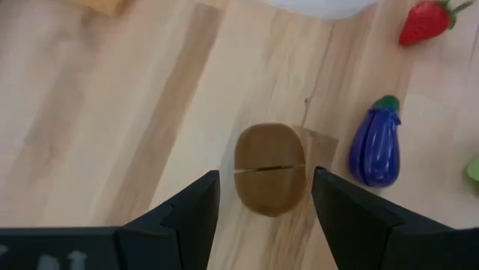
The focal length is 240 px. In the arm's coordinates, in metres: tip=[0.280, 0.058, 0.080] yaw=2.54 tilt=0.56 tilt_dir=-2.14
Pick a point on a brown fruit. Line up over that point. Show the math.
Brown fruit: at (270, 169)
Spot straight below the gripper: (259, 182)
Offset right in the picture ~ 0.007 m
Offset up in the picture ~ 0.009 m
Picture right, in the arm's axes = (cos(yaw), sin(yaw)) = (cos(2.54), sin(2.54)) = (-0.824, 0.566)
Picture up, in the arm's axes = (-sin(yaw), cos(yaw)) = (-0.566, -0.824)
Move = offset right * picture right + offset up * picture up = 0.007 * (-0.824, 0.566) + 0.009 * (-0.566, -0.824) = (-0.011, -0.003) m
New position = tip + move = (0.280, 0.058) + (-0.011, -0.003) = (0.269, 0.055) m
Distance to move = sqrt((-0.011)**2 + (-0.003)**2) = 0.011 m
Lined up already (within 0.02 m)? 0.011 < 0.02, so yes
